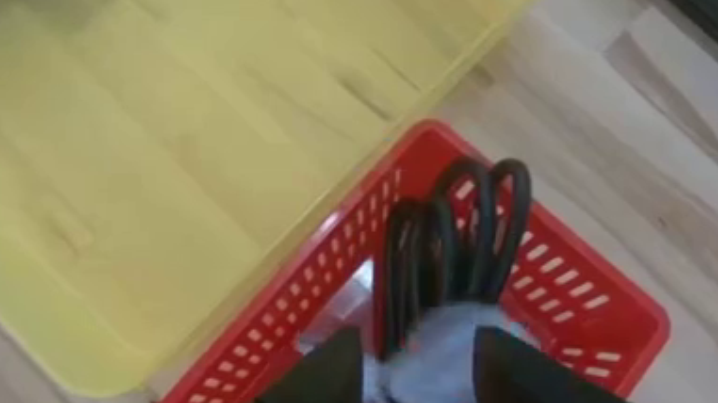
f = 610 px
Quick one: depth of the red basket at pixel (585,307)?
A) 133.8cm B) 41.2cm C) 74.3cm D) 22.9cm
D)
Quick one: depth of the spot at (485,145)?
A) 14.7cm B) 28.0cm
B)
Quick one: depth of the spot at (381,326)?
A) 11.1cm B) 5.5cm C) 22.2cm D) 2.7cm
C)
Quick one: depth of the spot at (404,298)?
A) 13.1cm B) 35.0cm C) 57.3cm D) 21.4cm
D)
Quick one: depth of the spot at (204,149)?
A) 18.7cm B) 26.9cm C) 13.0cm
B)
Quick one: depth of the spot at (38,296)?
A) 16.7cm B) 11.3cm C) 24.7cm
C)
